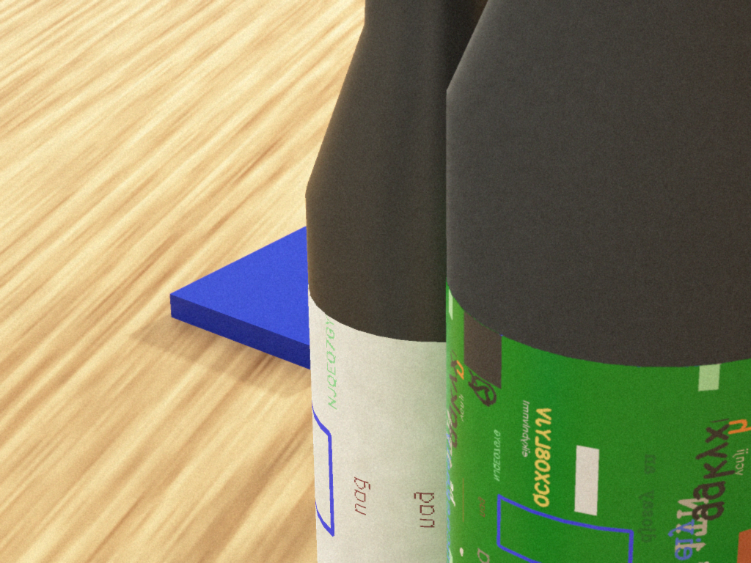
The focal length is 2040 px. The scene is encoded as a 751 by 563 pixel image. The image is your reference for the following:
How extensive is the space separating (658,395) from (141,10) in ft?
2.301

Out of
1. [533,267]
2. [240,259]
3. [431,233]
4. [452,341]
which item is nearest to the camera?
[533,267]

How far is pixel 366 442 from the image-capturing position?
18.08 inches

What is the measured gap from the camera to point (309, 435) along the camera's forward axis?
0.637m

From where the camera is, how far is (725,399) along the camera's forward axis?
361mm

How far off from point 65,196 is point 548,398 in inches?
18.66

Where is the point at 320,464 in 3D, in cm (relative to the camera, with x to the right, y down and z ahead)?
(-1.3, 4.3, 47.8)

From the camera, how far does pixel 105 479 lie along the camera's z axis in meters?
0.614

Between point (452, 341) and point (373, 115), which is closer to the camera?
point (452, 341)

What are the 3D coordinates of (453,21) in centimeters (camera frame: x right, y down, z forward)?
(1.6, -5.4, 42.6)

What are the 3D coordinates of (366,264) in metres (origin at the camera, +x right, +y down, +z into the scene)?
(-0.002, -0.004, 0.439)

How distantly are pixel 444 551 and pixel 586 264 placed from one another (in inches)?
5.23

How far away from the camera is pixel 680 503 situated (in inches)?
14.50

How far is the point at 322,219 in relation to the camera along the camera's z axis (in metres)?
0.446

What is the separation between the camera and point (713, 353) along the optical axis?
1.168ft

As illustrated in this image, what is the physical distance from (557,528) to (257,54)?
1.999 ft

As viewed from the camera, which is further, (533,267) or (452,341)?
(452,341)

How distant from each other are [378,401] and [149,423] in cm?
20.6

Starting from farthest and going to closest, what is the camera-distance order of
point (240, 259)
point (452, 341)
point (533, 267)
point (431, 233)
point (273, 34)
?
1. point (273, 34)
2. point (240, 259)
3. point (431, 233)
4. point (452, 341)
5. point (533, 267)

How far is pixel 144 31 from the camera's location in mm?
992

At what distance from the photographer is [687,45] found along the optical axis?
340 mm

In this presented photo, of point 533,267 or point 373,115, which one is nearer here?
point 533,267

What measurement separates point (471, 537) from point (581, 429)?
42 millimetres
